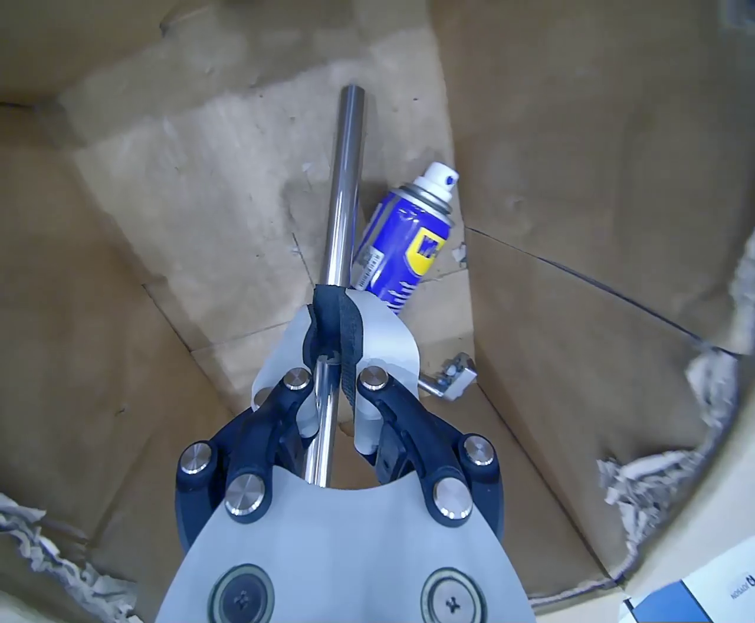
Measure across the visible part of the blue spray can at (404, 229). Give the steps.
Actual size ≈ 4.2 cm
Edges: (374, 211), (440, 250)
Size in the image = √((440 - 374)² + (250 - 211)²) = 77 px
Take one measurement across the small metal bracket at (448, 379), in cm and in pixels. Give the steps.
Actual size ≈ 2.5 cm
Edges: (443, 369), (458, 397)
Size in the image = √((458 - 443)² + (397 - 369)²) = 32 px
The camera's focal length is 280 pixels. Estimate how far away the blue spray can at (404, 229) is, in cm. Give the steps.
Depth = focal length · actual size / size in the image = 280 · 4.2 / 77 = 15.3 cm
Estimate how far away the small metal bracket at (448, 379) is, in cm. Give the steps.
Depth = focal length · actual size / size in the image = 280 · 2.5 / 32 = 21.9 cm
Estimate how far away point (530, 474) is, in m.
0.178
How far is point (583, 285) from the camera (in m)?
0.105
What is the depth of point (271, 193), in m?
0.176
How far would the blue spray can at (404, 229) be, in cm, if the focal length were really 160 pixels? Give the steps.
Depth = focal length · actual size / size in the image = 160 · 4.2 / 77 = 8.7 cm
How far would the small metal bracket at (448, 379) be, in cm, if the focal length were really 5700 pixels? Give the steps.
Depth = focal length · actual size / size in the image = 5700 · 2.5 / 32 = 445.3 cm
